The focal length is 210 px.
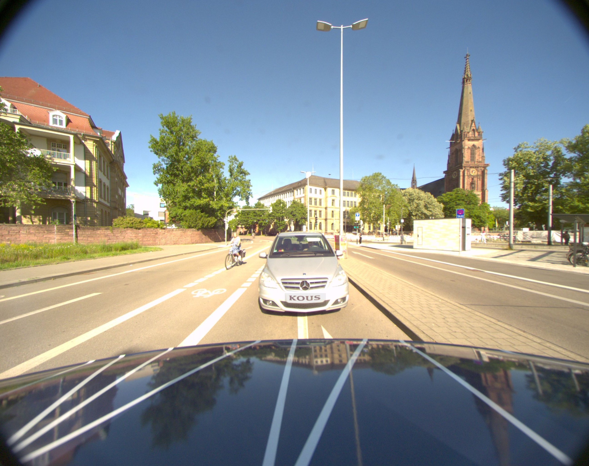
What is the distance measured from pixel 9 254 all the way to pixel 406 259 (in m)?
21.5

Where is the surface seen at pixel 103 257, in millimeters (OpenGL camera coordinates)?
(-12577, -1438, -13555)

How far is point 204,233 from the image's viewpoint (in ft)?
107

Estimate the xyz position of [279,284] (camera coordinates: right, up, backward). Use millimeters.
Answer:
(-288, -859, -3635)

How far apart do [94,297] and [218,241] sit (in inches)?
1244

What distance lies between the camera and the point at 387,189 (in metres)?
62.5

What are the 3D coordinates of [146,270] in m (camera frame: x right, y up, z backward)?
(-7.35, -1.75, -10.22)

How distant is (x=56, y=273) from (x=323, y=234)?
5946 centimetres

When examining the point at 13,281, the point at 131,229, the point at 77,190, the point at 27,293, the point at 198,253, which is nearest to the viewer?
the point at 27,293

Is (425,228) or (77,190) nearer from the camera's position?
(425,228)

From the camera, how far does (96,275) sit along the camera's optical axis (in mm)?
9371

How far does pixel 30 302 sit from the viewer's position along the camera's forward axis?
566 cm

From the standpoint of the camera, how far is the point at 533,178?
133 ft

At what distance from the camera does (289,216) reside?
67.8 metres

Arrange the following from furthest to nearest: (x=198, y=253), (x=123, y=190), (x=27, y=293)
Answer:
(x=123, y=190)
(x=198, y=253)
(x=27, y=293)

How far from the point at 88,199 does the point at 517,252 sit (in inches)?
1968

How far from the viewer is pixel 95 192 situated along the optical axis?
29974mm

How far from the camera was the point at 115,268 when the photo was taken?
420 inches

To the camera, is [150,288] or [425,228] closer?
[150,288]

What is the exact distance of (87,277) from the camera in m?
8.76

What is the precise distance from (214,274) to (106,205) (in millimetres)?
39254

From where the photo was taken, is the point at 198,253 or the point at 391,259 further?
the point at 198,253

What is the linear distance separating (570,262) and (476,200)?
8794 cm
